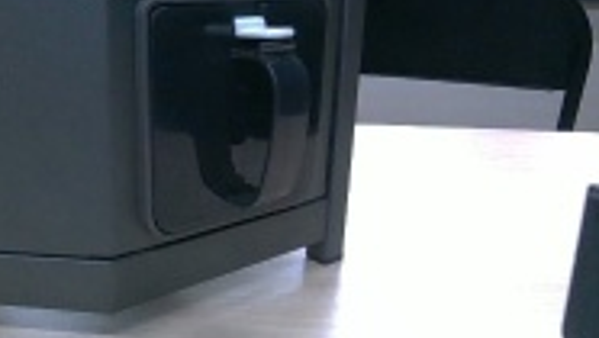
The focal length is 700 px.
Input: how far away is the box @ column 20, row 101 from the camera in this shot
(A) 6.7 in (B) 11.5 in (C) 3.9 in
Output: A
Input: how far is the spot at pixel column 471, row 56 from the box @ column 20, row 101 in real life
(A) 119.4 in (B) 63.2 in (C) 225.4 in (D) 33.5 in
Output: D
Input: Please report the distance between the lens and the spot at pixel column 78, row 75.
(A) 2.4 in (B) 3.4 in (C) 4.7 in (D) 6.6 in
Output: D
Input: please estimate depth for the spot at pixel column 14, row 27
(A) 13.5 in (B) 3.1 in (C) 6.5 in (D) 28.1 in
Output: C
